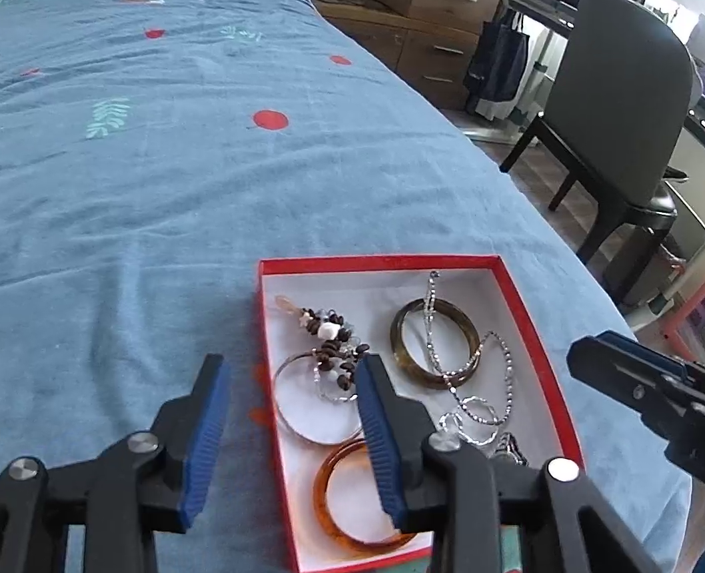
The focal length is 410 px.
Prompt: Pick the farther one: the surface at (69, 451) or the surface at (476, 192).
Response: surface at (476, 192)

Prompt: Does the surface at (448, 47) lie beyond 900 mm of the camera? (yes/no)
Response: Yes.

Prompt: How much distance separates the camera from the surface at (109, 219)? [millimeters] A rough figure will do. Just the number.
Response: 294

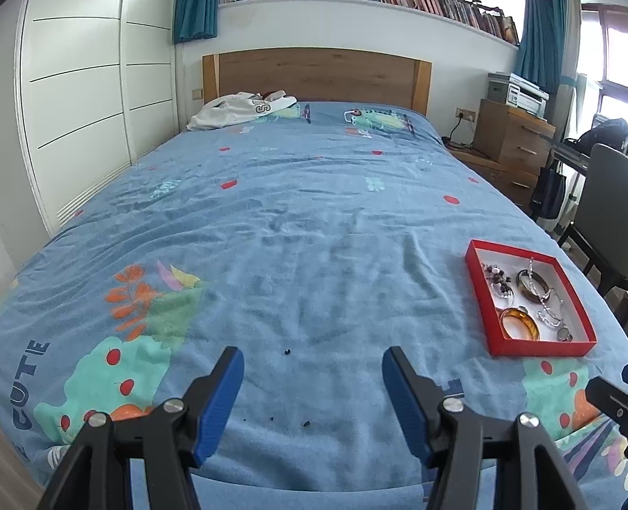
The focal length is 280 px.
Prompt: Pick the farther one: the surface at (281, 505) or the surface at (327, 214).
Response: surface at (327, 214)

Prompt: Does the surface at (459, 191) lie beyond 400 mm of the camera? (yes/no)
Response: Yes.

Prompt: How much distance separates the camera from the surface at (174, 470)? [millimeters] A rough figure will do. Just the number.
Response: 44

